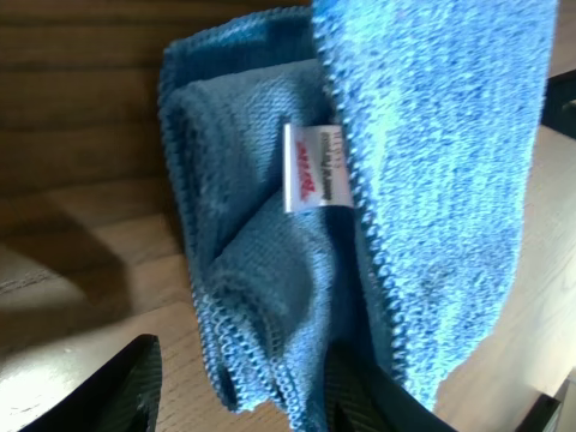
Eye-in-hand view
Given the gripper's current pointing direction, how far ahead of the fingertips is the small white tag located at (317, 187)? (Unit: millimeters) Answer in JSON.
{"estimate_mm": 20}
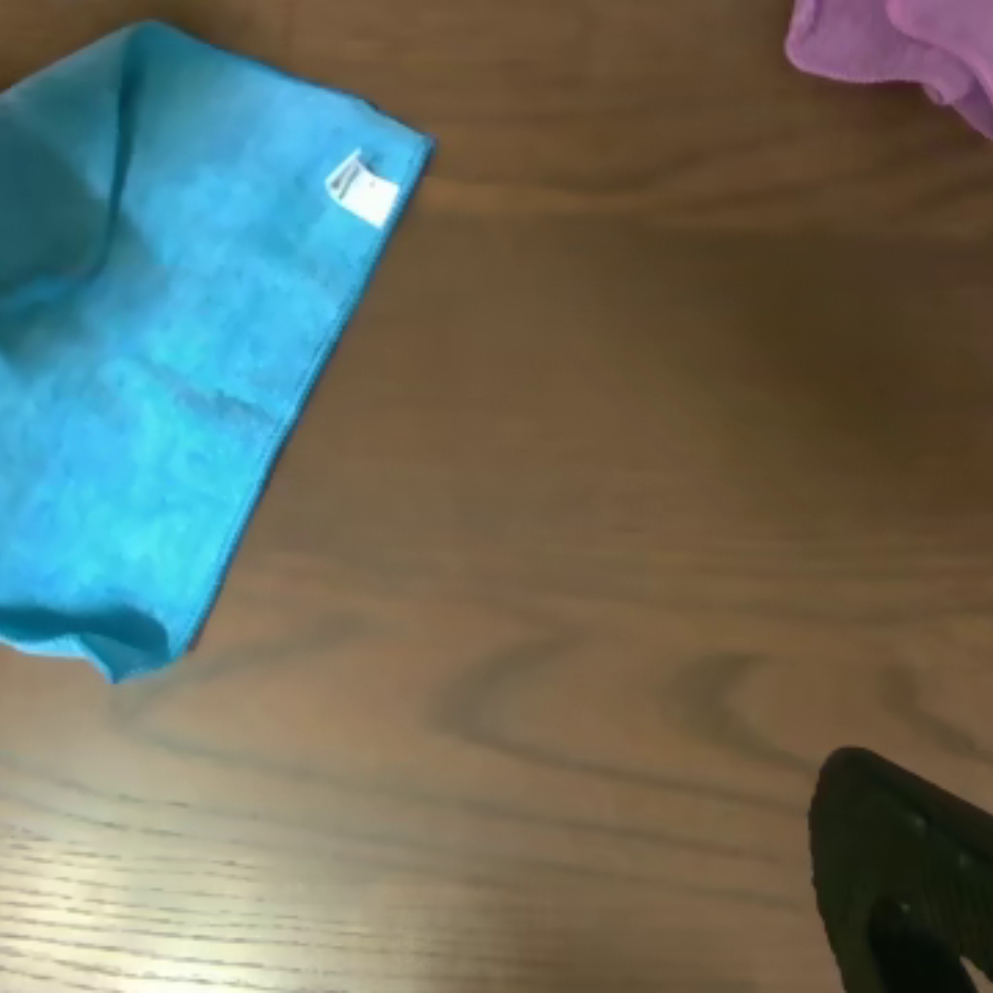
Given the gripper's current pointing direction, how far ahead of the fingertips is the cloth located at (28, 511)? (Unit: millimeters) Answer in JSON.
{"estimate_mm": 277}
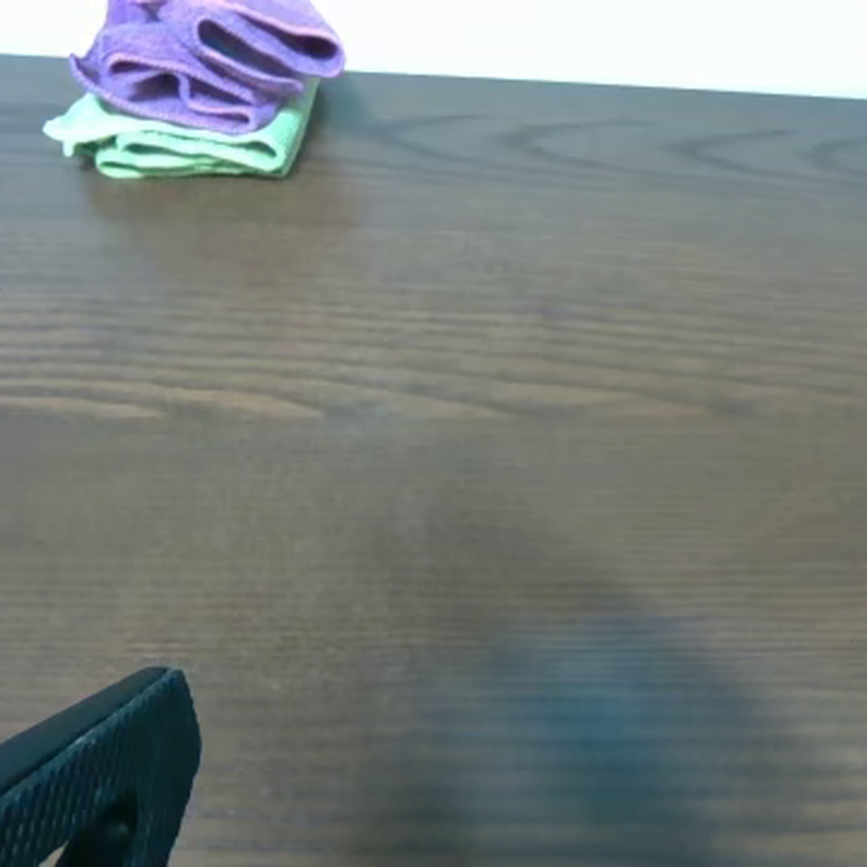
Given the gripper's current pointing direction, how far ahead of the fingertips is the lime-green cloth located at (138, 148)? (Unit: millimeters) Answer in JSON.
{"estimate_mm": 371}
